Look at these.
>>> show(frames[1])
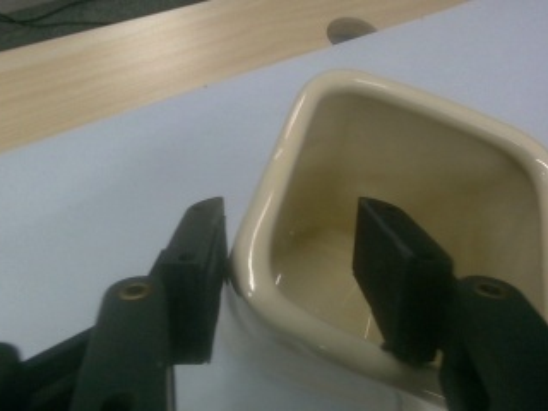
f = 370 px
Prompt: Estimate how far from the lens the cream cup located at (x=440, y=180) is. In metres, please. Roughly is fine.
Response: The cream cup located at (x=440, y=180) has a depth from the camera of 0.15 meters.

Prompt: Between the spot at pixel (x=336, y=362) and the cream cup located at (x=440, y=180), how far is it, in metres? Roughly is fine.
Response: The spot at pixel (x=336, y=362) lies at a distance from the cream cup located at (x=440, y=180) of about 0.09 meters.

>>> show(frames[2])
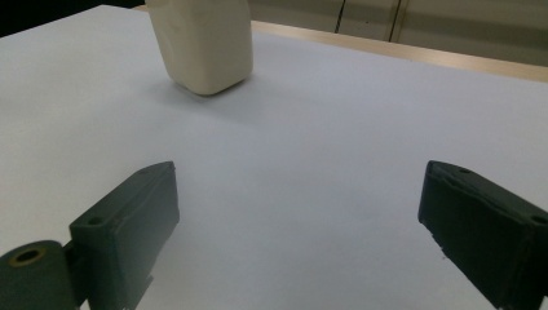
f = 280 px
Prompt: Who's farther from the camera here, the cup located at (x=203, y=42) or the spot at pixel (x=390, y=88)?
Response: Between the cup located at (x=203, y=42) and the spot at pixel (x=390, y=88), the more distant from the lens is the spot at pixel (x=390, y=88).

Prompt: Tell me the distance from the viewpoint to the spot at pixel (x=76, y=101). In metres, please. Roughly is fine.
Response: The spot at pixel (x=76, y=101) sits 0.30 meters from the camera.

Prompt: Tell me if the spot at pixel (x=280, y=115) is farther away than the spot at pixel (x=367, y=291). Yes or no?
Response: Yes.

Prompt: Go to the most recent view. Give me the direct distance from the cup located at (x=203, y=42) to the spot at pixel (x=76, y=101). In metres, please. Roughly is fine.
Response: The cup located at (x=203, y=42) and the spot at pixel (x=76, y=101) are 0.16 meters apart.

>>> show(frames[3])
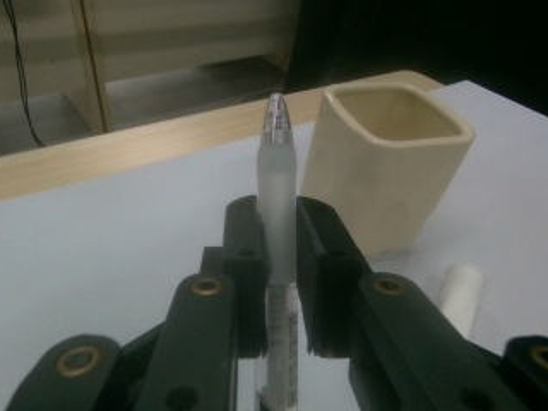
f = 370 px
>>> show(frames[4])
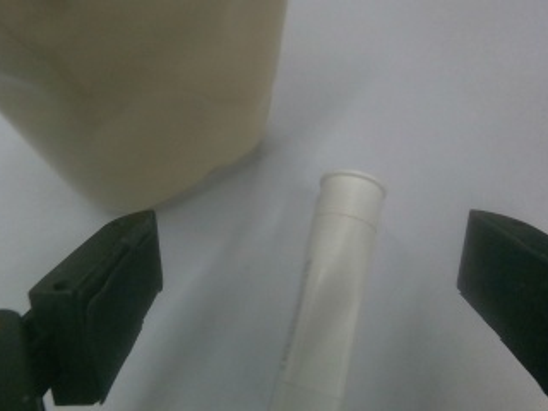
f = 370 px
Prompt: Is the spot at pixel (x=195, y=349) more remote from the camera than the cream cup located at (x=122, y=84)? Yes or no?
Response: Yes.

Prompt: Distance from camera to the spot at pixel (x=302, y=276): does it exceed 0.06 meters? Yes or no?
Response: Yes.

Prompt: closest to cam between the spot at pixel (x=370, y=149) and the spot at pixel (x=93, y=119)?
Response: Of the spot at pixel (x=370, y=149) and the spot at pixel (x=93, y=119), the one in front from the camera's view is the spot at pixel (x=93, y=119).

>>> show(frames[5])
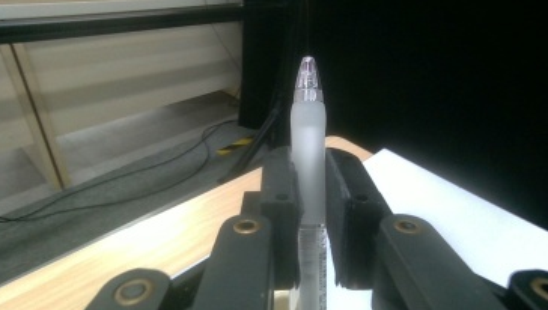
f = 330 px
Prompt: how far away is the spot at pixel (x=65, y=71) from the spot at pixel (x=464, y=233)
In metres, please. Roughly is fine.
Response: distance from the spot at pixel (x=464, y=233) to the spot at pixel (x=65, y=71) is roughly 1.29 meters

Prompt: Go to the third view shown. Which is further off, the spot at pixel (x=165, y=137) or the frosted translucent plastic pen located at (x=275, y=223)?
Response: Measured from the camera, the farther of the spot at pixel (x=165, y=137) and the frosted translucent plastic pen located at (x=275, y=223) is the spot at pixel (x=165, y=137).

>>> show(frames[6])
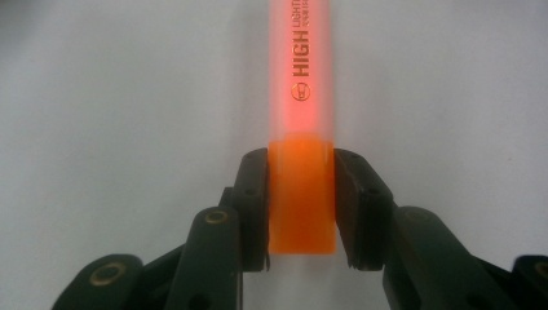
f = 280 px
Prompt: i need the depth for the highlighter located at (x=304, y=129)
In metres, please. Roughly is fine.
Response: The highlighter located at (x=304, y=129) is at a depth of 0.08 meters.

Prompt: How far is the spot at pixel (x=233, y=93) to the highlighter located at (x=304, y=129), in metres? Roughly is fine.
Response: In the real scene, the spot at pixel (x=233, y=93) and the highlighter located at (x=304, y=129) are separated by 0.06 meters, point to point.

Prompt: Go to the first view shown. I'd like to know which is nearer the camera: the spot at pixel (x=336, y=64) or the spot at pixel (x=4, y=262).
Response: Of the spot at pixel (x=336, y=64) and the spot at pixel (x=4, y=262), the one in front from the camera's view is the spot at pixel (x=4, y=262).

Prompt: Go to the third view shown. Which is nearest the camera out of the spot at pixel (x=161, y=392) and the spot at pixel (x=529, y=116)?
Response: Between the spot at pixel (x=161, y=392) and the spot at pixel (x=529, y=116), the one more in the foreground is the spot at pixel (x=161, y=392).

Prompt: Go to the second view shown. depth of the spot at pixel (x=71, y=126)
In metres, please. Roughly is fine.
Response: Relative to the camera, the spot at pixel (x=71, y=126) sits at a depth of 0.27 meters.

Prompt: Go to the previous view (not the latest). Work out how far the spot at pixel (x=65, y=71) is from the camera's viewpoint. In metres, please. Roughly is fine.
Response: Looking through the camera, the spot at pixel (x=65, y=71) is about 1.15 meters away.

